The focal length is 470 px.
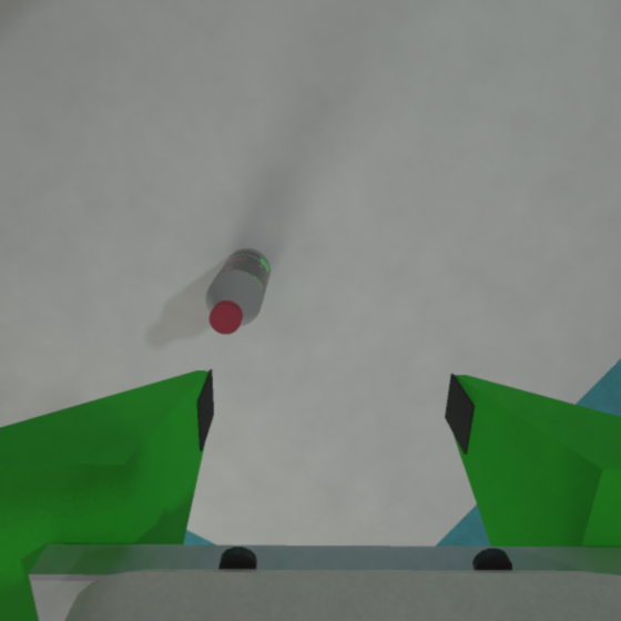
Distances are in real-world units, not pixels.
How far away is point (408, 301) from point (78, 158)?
0.449 meters

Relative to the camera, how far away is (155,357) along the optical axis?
654mm

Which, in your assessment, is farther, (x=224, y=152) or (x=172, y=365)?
(x=172, y=365)

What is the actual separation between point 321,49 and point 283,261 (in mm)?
248

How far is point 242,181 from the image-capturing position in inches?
22.67

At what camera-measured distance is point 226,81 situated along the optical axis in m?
0.539

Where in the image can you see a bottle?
(237, 291)

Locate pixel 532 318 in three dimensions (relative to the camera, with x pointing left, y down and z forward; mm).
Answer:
(-302, 11, 639)

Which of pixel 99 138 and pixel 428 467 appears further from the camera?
pixel 428 467

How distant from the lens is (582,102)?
54.9cm

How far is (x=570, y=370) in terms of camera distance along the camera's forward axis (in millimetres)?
666

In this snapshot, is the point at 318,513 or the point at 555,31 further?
the point at 318,513

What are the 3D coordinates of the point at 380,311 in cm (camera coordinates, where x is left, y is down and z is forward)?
(-9.5, 0.1, 63.4)

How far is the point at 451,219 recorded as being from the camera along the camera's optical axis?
23.36 inches

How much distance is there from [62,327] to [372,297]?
16.54 inches

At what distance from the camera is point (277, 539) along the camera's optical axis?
764 mm

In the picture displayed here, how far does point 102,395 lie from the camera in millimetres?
673

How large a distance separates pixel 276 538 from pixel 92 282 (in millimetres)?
490
